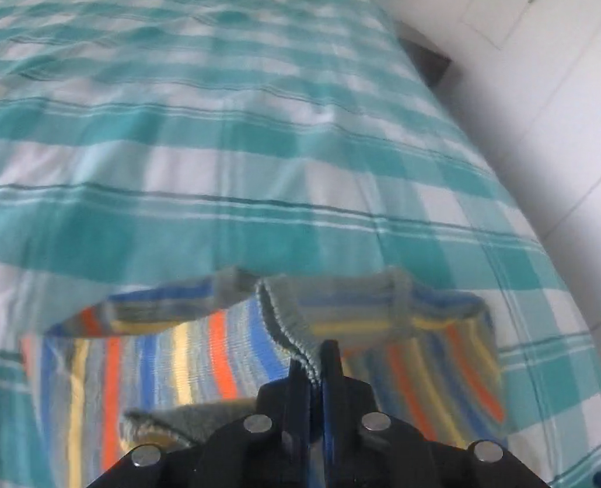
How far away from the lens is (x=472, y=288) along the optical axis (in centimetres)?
37.8

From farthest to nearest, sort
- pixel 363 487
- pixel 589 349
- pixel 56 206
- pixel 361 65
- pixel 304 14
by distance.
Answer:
pixel 304 14 → pixel 361 65 → pixel 589 349 → pixel 56 206 → pixel 363 487

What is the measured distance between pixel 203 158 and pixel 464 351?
0.331 meters

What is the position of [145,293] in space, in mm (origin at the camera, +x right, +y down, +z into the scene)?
(-120, 38, 260)

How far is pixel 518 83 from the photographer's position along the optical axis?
1186 millimetres

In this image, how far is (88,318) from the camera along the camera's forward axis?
0.231 m

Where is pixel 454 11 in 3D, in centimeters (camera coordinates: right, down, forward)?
(77.1, -119.3, 142.9)

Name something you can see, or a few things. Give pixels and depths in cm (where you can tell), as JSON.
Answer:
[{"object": "small striped sweater", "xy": [212, 357]}, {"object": "teal-and-white checked bedspread", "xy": [142, 118], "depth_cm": 38.6}]

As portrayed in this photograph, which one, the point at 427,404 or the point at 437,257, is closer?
the point at 427,404

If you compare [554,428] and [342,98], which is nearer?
[554,428]

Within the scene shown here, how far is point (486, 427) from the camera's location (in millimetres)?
272

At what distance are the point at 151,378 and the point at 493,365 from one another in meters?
0.312

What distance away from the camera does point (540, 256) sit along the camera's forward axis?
471mm

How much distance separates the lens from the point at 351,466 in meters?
0.067

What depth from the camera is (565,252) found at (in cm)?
99.1

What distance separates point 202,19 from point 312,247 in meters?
0.665

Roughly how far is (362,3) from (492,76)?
0.715 meters

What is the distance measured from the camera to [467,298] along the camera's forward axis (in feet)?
1.163
